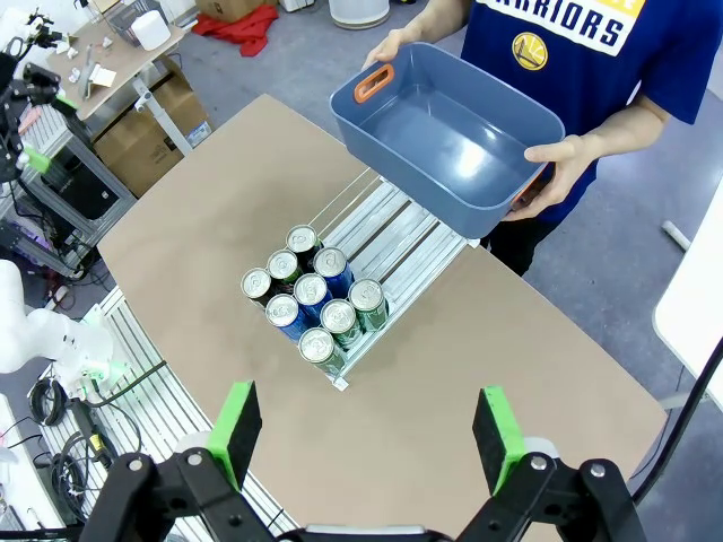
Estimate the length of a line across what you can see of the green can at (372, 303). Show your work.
Physical span ≈ 4.4 cm
Endpoints: (356, 310), (384, 299)
Span in the image = √((384 - 356)² + (310 - 299)²) = 30 px
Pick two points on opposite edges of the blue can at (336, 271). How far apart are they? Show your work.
Physical span ≈ 4.2 cm
Endpoints: (324, 278), (348, 266)
Span in the image = √((348 - 324)² + (278 - 266)²) = 27 px
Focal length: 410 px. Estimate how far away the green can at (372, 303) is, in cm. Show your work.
Distance = focal length × physical span / span in the image = 410 × 4.4 / 30 = 60.1 cm
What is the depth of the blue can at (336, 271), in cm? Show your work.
Distance = focal length × physical span / span in the image = 410 × 4.2 / 27 = 63.8 cm
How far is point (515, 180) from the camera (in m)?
0.537
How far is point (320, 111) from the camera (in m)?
2.058
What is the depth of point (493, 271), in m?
0.734
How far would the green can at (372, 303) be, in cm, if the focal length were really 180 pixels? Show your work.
Distance = focal length × physical span / span in the image = 180 × 4.4 / 30 = 26.4 cm
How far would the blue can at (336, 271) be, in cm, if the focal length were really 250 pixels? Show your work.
Distance = focal length × physical span / span in the image = 250 × 4.2 / 27 = 38.9 cm
